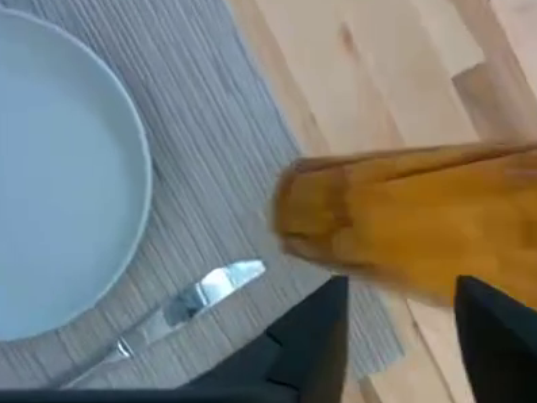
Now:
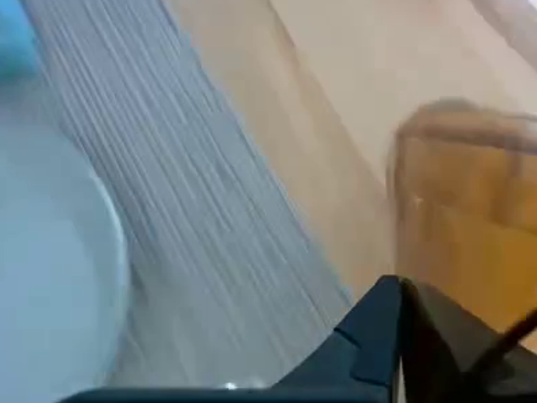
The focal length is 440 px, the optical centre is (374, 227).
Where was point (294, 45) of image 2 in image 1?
out of view
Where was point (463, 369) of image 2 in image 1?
on the gripper
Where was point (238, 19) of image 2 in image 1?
out of view
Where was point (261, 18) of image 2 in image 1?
out of view
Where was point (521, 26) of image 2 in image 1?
out of view
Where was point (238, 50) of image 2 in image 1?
out of view
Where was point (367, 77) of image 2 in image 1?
out of view
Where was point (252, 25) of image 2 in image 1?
out of view
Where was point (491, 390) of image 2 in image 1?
on the gripper
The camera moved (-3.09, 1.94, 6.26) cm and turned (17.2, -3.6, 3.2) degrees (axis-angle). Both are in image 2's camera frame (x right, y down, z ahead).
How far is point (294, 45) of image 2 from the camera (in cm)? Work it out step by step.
Match in image 1: out of view, so can't triangulate
Depth ≈ 28.6 cm
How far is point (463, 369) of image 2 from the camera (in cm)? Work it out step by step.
Match in image 1: it moves with the camera, so can't triangulate
Depth ≈ 6.2 cm
